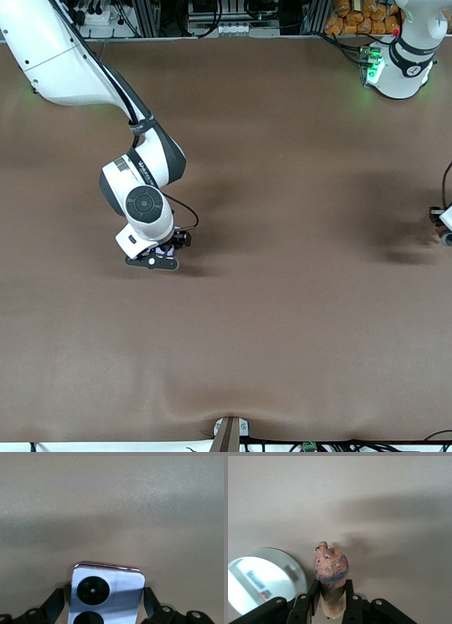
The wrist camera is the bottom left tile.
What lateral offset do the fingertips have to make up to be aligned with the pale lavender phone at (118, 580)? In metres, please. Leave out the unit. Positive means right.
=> +0.016
